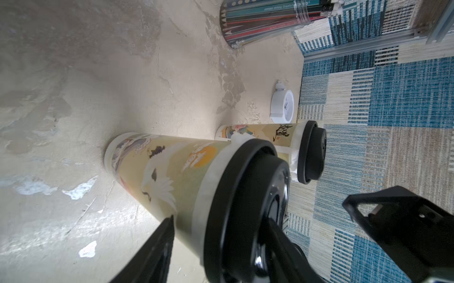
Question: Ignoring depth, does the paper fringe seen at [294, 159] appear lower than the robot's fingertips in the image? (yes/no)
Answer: No.

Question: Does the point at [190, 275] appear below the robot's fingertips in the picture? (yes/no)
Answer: Yes.

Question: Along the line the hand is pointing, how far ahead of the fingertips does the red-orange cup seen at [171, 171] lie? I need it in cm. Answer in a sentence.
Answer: Moving straight along its axis, the tool tip reaches the level of the red-orange cup seen at [171, 171] after 2.0 cm.

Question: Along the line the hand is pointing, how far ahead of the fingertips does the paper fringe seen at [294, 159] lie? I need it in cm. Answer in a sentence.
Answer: The forward distance from the fingertips along the tool axis to the paper fringe seen at [294, 159] is 11.7 cm.

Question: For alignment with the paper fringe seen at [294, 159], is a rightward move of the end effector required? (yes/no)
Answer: yes

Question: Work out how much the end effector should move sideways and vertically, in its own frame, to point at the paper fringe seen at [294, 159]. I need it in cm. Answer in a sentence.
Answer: In the gripper's own frame, pointing the fingers straight at the paper fringe seen at [294, 159] calls for a shift of 10.2 cm to the right and 3.4 cm down.

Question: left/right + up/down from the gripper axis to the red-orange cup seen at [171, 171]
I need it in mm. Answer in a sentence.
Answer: To center the red-orange cup seen at [171, 171] on the tool axis, the gripper moves 31 mm to the left and 24 mm up.

